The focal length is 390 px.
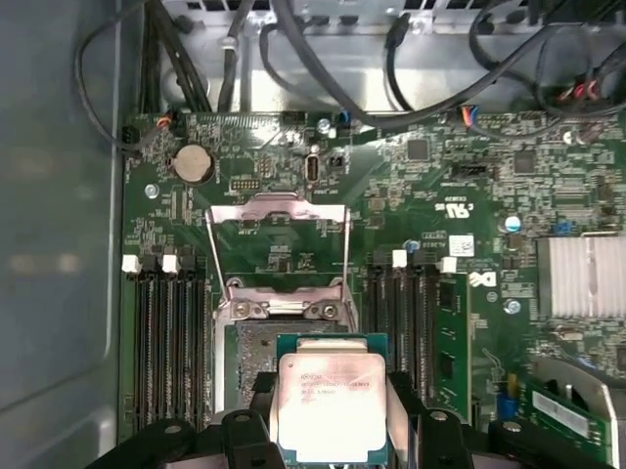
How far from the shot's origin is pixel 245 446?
0.311 ft

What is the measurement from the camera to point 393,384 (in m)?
0.142

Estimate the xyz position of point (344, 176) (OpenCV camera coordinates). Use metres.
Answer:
(0.019, -0.034, 0.212)

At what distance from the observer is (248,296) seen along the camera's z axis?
0.205m

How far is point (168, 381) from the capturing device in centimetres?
20.6

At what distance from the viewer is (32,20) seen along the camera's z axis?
0.148 m

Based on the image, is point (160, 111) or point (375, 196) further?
point (160, 111)

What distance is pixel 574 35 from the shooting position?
0.212 m

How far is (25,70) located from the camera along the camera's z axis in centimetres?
14.4

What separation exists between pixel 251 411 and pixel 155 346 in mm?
112

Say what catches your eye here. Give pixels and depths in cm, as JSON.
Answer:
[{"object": "cpu cover", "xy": [278, 205], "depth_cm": 21.0}]

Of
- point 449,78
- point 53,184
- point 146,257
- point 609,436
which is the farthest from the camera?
point 449,78

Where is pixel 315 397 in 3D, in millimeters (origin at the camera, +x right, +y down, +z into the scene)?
(2, 63, 154)

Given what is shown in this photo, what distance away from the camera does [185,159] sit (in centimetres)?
20.8

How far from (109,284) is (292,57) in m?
0.166

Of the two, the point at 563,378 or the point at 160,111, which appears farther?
the point at 160,111

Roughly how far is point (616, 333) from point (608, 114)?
0.389 feet

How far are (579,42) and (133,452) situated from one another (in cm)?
27.6
